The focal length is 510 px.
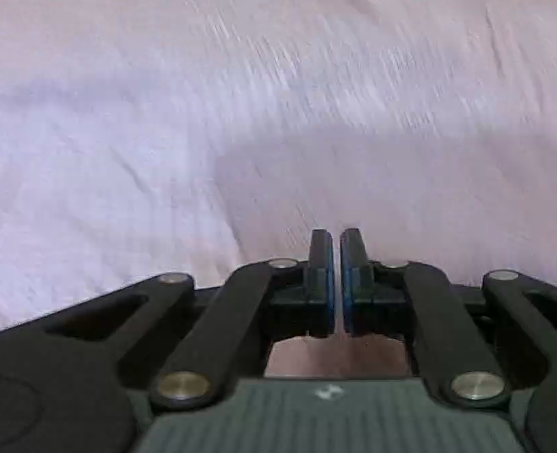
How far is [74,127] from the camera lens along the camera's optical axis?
1.067 feet

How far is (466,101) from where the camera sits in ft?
1.309

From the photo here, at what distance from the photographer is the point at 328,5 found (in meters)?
0.677

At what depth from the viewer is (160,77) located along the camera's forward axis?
399mm

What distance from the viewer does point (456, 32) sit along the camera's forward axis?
22.75 inches

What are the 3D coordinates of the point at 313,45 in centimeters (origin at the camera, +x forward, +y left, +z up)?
(50.8, -3.6, 18.9)

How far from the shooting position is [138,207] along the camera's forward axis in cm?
26.3

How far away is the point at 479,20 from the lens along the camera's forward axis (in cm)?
59.0

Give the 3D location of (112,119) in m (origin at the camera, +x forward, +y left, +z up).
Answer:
(0.338, 0.118, 0.071)

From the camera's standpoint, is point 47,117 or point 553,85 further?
point 553,85

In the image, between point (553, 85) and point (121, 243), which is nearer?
point (121, 243)

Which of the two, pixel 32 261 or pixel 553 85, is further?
pixel 553 85

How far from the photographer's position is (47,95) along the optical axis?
1.177ft

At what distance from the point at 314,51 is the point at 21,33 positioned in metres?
0.338

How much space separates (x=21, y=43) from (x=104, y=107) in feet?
0.686

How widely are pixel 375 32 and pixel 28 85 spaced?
1.325ft

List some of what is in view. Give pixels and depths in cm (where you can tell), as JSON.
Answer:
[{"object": "pink checked bedspread", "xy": [17, 106], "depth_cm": 33.9}, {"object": "small pink knitted garment", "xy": [425, 189]}]

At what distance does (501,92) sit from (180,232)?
1.109 ft
